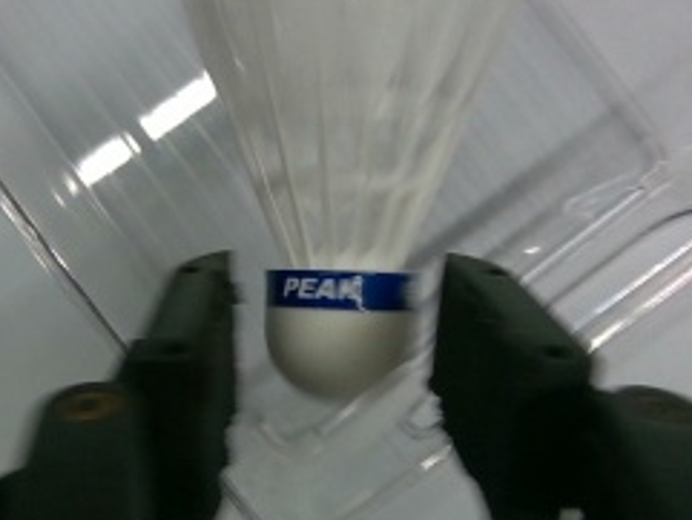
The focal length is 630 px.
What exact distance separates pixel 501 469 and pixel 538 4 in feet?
0.550

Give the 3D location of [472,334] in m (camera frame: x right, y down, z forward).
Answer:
(0.018, 0.011, 0.094)

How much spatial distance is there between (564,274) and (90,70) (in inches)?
6.30

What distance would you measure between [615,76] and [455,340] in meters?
0.143

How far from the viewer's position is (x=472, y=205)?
199 mm

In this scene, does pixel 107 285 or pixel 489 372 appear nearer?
pixel 489 372

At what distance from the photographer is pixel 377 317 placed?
0.346 feet

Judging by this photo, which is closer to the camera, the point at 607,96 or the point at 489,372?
the point at 489,372

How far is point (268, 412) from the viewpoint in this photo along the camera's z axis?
0.188 m

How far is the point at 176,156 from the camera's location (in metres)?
0.190

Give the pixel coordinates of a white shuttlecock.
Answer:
(346, 156)

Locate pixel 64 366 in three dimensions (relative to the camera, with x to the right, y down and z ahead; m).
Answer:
(-0.087, 0.033, 0.184)

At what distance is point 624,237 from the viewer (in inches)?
7.99

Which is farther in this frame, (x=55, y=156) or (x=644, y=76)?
(x=644, y=76)

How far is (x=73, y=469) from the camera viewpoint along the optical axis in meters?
0.060

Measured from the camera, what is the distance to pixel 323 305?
0.104 meters

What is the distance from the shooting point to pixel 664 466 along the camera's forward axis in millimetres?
64

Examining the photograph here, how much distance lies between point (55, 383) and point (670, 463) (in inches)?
6.75
